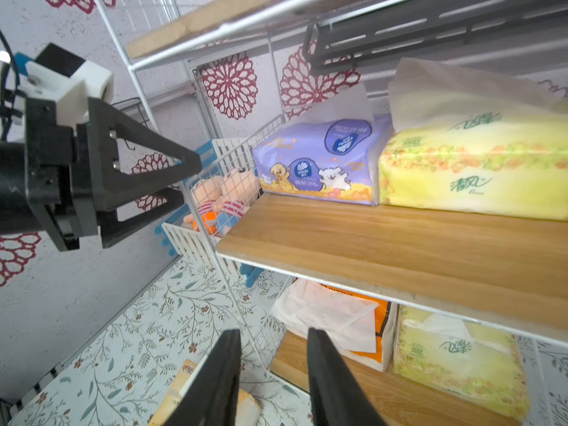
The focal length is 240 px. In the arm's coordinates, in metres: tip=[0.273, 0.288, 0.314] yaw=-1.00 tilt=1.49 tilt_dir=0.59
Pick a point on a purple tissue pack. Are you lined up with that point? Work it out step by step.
Purple tissue pack: pixel (317, 160)
Where the gripper would land if lowered vertically: (300, 403)
Gap right in the image ~ 0.043 m
Gap up in the image ~ 0.169 m
Image right, in the arm's axes = (cos(yaw), sin(yaw)) = (cos(-1.00), sin(-1.00)) = (0.540, -0.841)
Image up, in the arm's axes = (-sin(yaw), cos(yaw)) = (0.841, 0.540)
Move = gap right * image right + gap up * image up = 0.043 * (0.540, -0.841) + 0.169 * (0.841, 0.540) = (0.165, 0.055) m
New position = tip + move = (0.273, 0.288) + (0.165, 0.055) = (0.438, 0.343) m
Distance to move = sqrt(0.165**2 + 0.055**2) = 0.174 m
Lined up (within 0.02 m)? 0.174 >= 0.02, so no
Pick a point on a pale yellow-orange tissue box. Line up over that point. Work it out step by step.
Pale yellow-orange tissue box: pixel (457, 355)
Where the gripper would land if lowered vertically: (300, 403)
Gap right in the image ~ 0.163 m
Gap up in the image ~ 0.110 m
Image right, in the arm's axes = (cos(yaw), sin(yaw)) = (cos(-1.00), sin(-1.00)) = (0.540, -0.841)
Image up, in the arm's axes = (-sin(yaw), cos(yaw)) = (0.841, 0.540)
Move = gap right * image right + gap up * image up = 0.163 * (0.540, -0.841) + 0.110 * (0.841, 0.540) = (0.181, -0.078) m
New position = tip + move = (0.273, 0.288) + (0.181, -0.078) = (0.454, 0.210) m
Distance to move = sqrt(0.181**2 + (-0.078)**2) = 0.197 m
Already lined up (within 0.02 m)? 0.197 >= 0.02, so no
